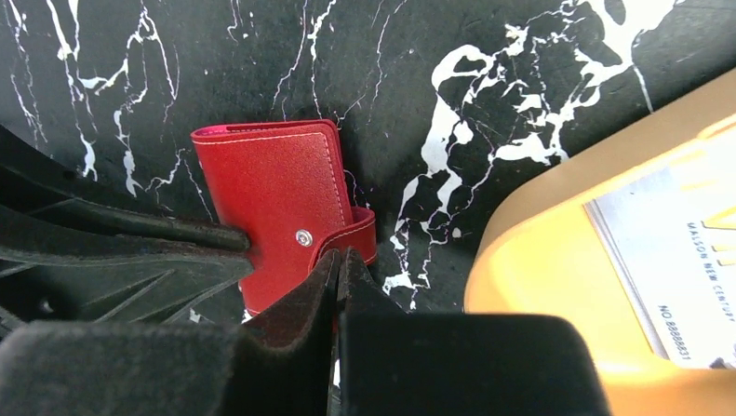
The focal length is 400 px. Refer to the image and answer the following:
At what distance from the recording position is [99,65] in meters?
0.209

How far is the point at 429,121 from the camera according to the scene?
15.7 cm

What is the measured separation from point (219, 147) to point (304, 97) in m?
0.045

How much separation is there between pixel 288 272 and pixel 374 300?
11.4cm

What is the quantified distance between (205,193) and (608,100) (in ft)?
0.627

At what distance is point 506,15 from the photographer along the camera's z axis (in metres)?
0.133

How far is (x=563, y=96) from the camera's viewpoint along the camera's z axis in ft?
0.450

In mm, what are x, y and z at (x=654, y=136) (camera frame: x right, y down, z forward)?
(75, -19, 106)

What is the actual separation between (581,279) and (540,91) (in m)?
0.073

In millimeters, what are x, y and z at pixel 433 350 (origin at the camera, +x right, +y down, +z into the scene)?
(5, 11, 32)

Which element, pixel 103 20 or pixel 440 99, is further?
pixel 103 20

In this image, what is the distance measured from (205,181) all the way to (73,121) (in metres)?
0.097

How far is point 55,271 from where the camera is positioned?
14.8 centimetres

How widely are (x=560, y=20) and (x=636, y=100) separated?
0.036m

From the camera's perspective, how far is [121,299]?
16.8 centimetres

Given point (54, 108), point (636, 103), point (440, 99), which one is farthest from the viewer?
point (54, 108)

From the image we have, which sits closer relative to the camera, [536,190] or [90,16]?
[536,190]

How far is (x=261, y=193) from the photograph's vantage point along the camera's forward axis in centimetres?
18.3

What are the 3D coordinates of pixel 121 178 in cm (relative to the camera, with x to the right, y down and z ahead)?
(-15.0, -1.8, 24.1)

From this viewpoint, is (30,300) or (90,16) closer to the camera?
(30,300)

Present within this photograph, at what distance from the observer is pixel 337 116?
0.171 metres

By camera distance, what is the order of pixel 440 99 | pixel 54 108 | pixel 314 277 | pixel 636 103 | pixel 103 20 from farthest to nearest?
1. pixel 54 108
2. pixel 103 20
3. pixel 440 99
4. pixel 636 103
5. pixel 314 277

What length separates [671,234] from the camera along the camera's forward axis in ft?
0.418
